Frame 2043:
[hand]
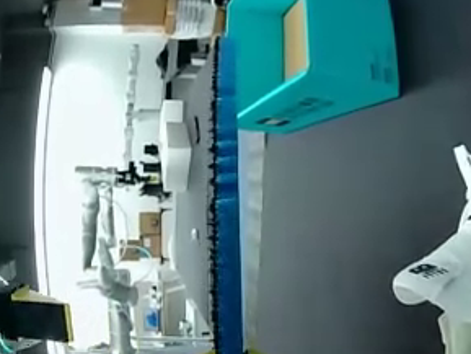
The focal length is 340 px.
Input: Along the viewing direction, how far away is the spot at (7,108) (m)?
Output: 3.97 meters
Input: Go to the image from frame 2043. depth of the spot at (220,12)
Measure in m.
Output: 2.60 meters
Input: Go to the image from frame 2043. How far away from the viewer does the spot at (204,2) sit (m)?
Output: 2.53 meters
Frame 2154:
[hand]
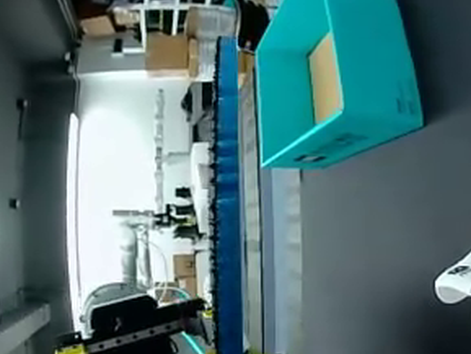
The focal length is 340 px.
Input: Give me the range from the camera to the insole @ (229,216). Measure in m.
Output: 0.07 meters
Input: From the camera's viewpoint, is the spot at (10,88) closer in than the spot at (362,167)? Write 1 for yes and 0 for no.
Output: 0
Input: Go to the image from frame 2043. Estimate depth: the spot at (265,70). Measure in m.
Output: 0.74 meters
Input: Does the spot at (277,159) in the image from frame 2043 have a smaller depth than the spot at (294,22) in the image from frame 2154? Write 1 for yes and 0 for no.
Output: 0
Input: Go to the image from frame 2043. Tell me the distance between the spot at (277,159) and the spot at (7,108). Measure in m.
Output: 4.67 meters
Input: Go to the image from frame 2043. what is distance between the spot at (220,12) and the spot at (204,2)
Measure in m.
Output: 0.16 meters
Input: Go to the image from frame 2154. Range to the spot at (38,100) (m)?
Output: 4.45 meters
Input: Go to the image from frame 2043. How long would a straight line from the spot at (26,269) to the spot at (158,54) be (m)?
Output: 3.41 meters
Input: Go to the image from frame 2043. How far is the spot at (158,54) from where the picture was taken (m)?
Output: 4.09 meters
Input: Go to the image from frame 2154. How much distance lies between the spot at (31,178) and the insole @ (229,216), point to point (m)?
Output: 5.11 meters
